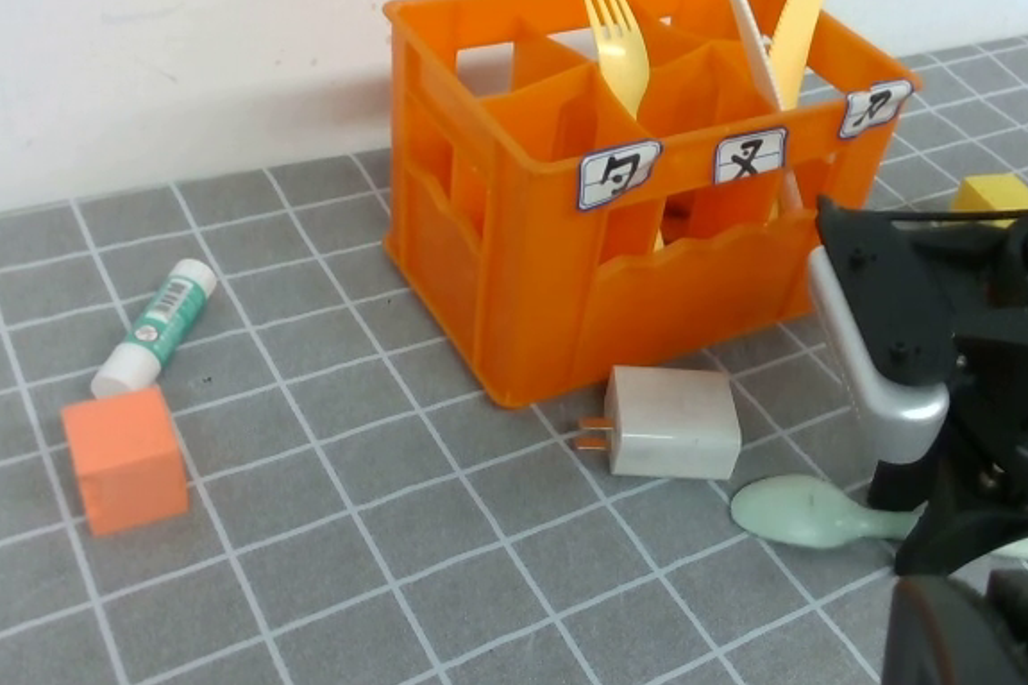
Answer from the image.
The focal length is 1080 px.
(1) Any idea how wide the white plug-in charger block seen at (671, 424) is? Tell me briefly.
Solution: My estimate is 6.7 centimetres.
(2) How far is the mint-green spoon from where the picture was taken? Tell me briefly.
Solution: Depth: 46.7 centimetres.
